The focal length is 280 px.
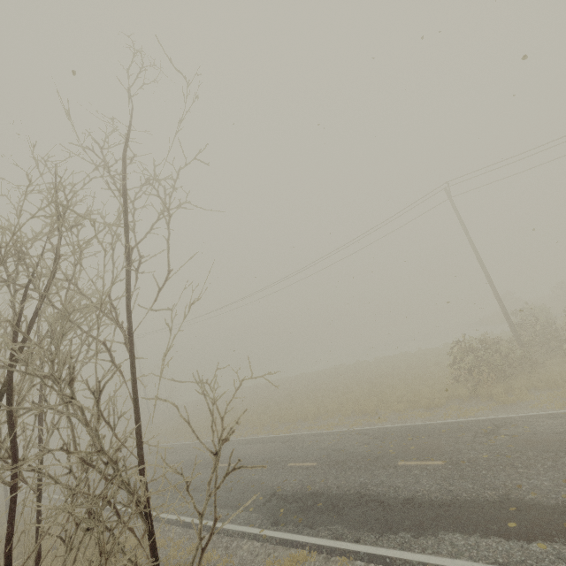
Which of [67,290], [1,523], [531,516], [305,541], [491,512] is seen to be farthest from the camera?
[1,523]

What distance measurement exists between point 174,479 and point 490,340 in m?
18.6

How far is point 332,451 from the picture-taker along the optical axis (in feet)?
41.2

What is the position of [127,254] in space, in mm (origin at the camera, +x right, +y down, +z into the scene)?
(-2716, -503, 4953)

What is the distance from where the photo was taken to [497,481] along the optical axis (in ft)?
25.0

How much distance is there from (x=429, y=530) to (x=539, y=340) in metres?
14.2

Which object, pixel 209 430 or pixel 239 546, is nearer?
pixel 239 546

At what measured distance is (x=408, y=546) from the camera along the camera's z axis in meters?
6.61

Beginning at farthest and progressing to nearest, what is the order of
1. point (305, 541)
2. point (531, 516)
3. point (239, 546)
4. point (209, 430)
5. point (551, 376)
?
1. point (209, 430)
2. point (551, 376)
3. point (239, 546)
4. point (305, 541)
5. point (531, 516)

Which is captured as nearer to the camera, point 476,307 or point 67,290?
point 67,290

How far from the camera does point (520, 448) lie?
8.66 m

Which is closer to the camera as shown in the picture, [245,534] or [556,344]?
[245,534]

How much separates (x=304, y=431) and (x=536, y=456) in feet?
37.7

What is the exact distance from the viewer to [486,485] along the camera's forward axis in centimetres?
758

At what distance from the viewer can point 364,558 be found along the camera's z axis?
678cm

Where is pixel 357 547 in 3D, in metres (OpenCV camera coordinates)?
(1.86, 6.61, 7.06)

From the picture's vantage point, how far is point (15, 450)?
11.5 feet

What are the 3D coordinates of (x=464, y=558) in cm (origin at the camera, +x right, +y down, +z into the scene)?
(379, 575, 590)

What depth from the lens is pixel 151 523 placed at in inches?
157

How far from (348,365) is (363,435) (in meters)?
21.8

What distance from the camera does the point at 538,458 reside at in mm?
7977
